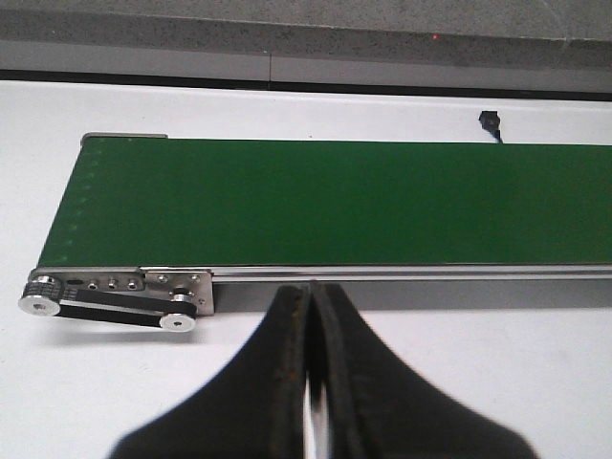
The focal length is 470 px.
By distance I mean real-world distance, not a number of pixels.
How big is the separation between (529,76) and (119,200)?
1.797ft

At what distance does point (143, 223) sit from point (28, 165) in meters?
0.214

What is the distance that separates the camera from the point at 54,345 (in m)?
0.379

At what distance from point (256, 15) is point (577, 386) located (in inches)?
19.77

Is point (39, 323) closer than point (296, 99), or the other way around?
point (39, 323)

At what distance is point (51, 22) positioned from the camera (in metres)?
0.549

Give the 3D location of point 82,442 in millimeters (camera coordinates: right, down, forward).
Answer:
(-159, 166, 335)

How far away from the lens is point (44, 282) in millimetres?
337

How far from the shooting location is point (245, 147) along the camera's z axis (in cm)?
44.9

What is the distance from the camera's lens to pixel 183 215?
0.390 m

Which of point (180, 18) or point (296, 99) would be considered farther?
point (296, 99)

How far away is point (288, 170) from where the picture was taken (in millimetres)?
433

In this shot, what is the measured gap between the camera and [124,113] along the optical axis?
0.576m

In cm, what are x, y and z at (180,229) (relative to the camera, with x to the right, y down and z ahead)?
(-10.2, 1.7, 38.0)

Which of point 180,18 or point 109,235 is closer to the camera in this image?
point 109,235

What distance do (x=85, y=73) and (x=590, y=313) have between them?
637 millimetres

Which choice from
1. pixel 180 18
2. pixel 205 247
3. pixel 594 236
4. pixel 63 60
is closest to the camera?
pixel 205 247

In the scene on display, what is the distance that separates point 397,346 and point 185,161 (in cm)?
25.1

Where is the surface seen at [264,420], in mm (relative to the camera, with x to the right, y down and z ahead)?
(-6, 28, 63)

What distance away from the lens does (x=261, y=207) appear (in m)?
0.401

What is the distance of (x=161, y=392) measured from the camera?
0.362 m

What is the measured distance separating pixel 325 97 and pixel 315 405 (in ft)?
1.816

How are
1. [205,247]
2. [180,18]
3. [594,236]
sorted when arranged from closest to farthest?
[205,247] < [594,236] < [180,18]
